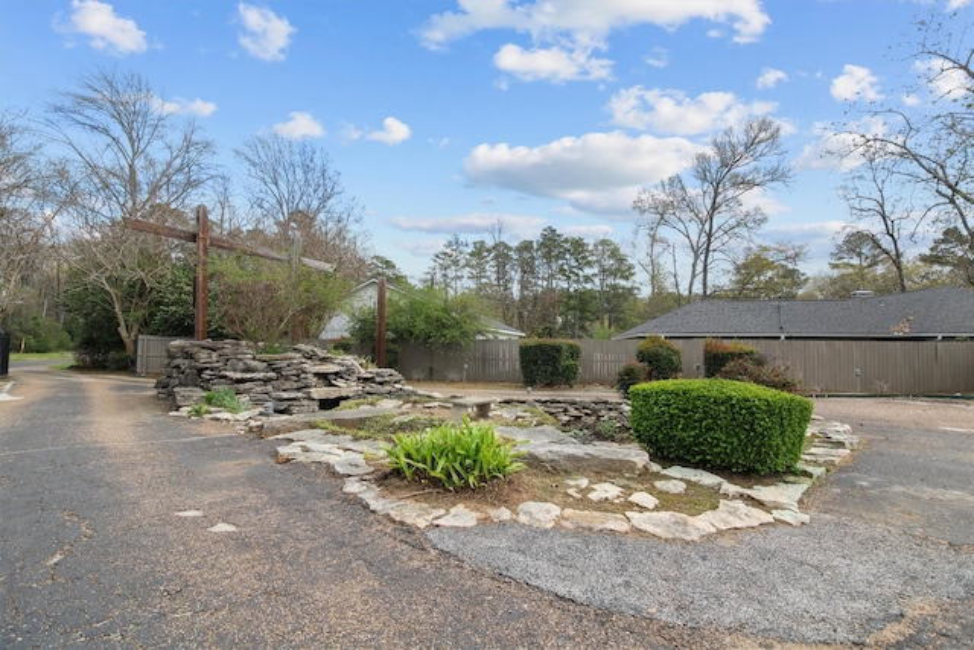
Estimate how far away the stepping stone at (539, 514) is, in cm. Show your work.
Edges: (517, 511), (560, 515)
True span ≈ 27.4 cm
Apparent span = √((560 - 517)² + (515 - 511)²) = 43 px
Focal length ≈ 570 px
Distance = focal length · true span / apparent span = 570 · 27.4 / 43 = 363.2 cm
